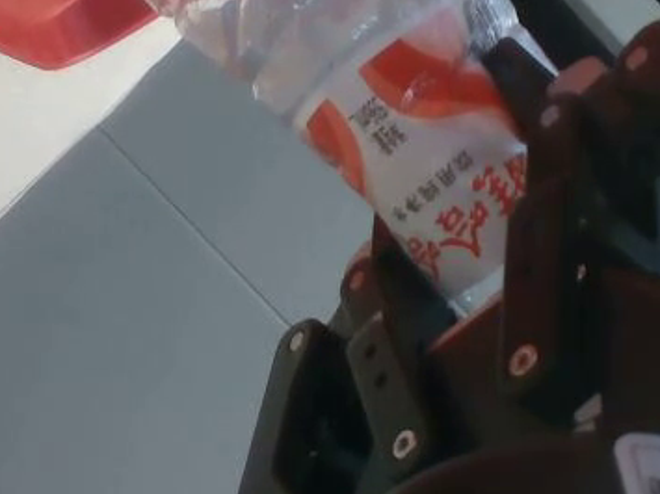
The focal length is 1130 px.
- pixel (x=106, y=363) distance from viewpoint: 52.8 in
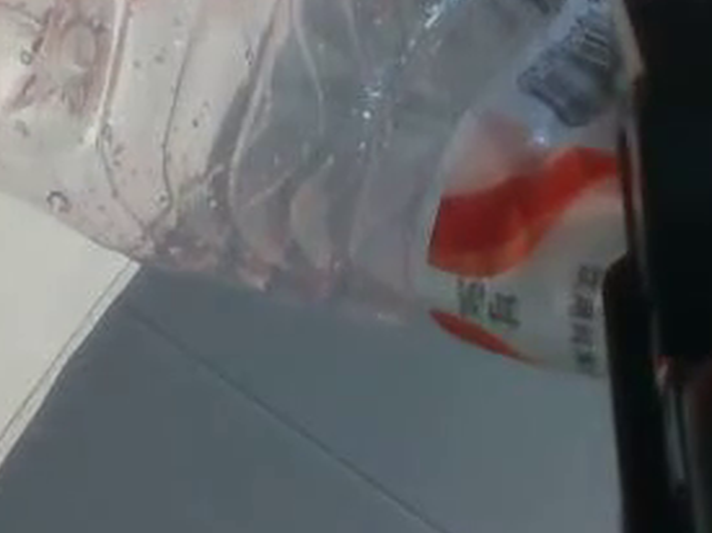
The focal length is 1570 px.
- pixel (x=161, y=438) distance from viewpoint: 55.7 in
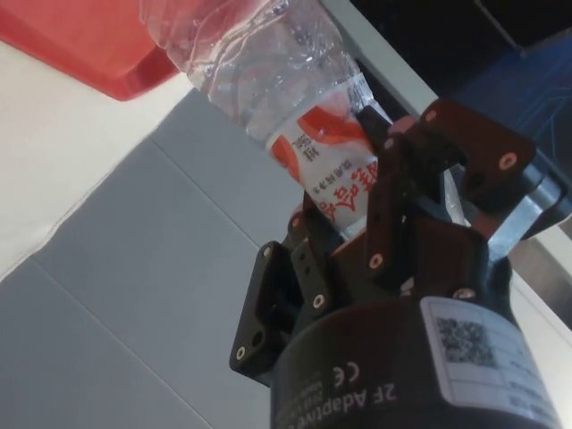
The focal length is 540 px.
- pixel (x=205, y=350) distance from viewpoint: 53.3 in
